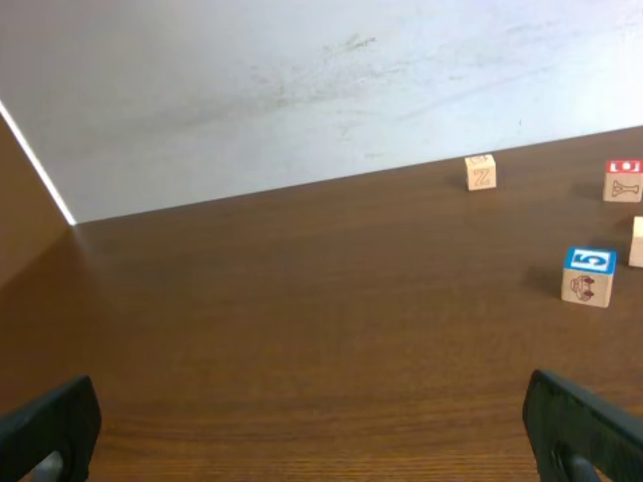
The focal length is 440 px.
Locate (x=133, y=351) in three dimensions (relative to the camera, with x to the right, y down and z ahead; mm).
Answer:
(-172, 101, 394)

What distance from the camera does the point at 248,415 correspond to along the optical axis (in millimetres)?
301

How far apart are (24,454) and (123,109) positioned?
0.624 metres

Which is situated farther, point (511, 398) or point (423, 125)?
point (423, 125)

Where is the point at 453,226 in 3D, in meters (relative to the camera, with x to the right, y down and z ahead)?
(0.134, -0.014, 0.444)

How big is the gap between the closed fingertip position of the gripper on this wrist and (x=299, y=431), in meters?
0.207

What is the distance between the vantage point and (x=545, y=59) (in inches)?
20.47

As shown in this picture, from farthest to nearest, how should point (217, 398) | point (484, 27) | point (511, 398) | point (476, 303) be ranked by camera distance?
point (484, 27), point (476, 303), point (217, 398), point (511, 398)

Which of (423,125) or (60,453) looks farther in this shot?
(423,125)

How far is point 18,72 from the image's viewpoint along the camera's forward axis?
0.594 meters

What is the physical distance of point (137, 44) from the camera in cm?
55.8

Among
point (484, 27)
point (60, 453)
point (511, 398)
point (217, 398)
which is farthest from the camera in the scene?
point (484, 27)

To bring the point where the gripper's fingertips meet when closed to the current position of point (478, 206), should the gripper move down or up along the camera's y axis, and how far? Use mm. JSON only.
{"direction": "up", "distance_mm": 70}

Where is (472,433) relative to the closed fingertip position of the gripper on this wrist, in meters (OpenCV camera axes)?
(0.091, 0.079, 0.159)

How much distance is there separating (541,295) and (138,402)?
32.4cm

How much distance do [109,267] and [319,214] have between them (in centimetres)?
27.8

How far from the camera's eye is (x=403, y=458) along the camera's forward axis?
0.250 meters

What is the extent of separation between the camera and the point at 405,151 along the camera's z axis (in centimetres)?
59.9

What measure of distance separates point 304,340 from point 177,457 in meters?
0.123

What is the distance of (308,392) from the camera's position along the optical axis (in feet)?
1.005

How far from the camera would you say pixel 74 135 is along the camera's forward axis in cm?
63.8

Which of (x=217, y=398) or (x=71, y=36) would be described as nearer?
(x=217, y=398)

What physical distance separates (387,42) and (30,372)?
524mm

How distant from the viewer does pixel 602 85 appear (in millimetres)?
528

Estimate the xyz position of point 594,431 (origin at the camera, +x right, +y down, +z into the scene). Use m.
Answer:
(0.046, 0.032, 0.073)

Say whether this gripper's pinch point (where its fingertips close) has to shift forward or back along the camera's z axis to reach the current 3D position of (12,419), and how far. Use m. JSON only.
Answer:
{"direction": "back", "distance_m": 0.024}

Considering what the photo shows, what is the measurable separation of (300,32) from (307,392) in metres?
0.427
